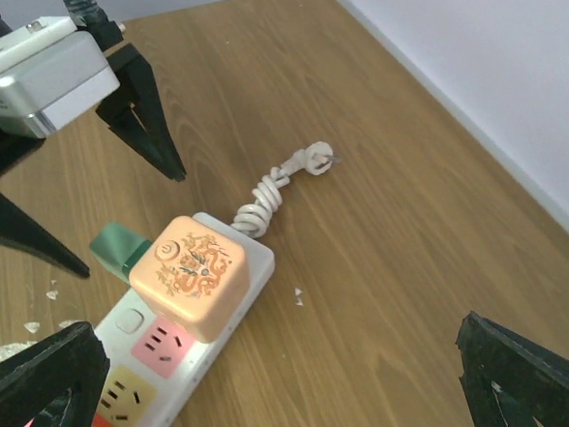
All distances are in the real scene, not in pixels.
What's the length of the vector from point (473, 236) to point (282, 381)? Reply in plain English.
From point (473, 236) to point (282, 381) it is 21.6cm.
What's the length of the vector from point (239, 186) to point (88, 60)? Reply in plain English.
From point (239, 186) to point (88, 60) it is 23.1cm.
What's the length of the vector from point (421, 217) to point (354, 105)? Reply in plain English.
From point (421, 217) to point (354, 105) it is 16.1cm.
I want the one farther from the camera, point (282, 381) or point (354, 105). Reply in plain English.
For point (282, 381) versus point (354, 105), the deeper object is point (354, 105).
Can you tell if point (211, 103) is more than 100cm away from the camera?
no
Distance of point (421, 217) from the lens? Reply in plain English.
Measured from the camera, point (421, 217) is 36.0cm away.
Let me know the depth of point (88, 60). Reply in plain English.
The estimated depth of point (88, 60) from the camera is 14.7cm.
